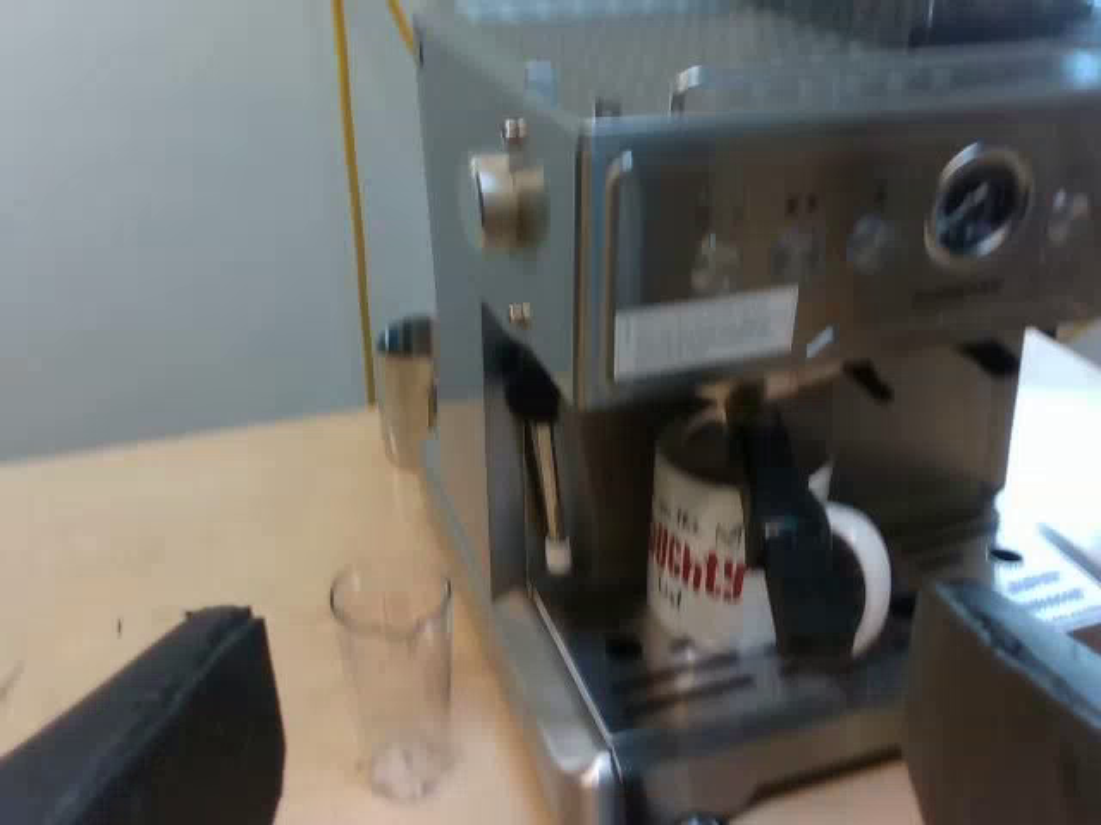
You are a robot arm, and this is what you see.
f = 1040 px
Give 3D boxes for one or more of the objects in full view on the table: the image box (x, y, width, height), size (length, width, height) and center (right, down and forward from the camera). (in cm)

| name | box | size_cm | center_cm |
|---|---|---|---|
| clear drinking glass | [330, 564, 122, 237] | [5.0, 4.5, 10.9] | [-6.9, 12.6, 47.3] |

